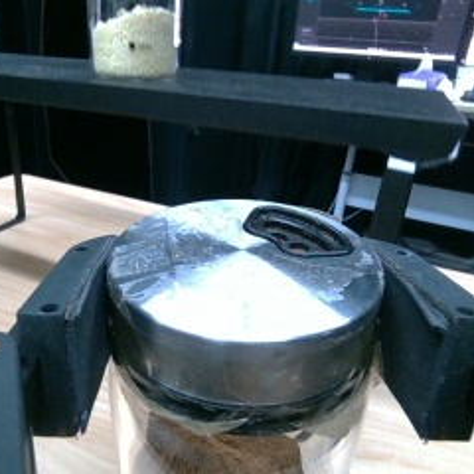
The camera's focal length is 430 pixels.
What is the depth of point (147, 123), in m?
1.57
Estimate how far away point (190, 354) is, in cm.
6.6
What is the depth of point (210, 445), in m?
0.07
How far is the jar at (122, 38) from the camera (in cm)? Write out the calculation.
Real span ≈ 5.3 cm
Edges: (91, 38), (178, 38)
Apparent span = 178 - 91 = 87 px
Depth = focal length × real span / apparent span = 430 × 5.3 / 87 = 26.2 cm
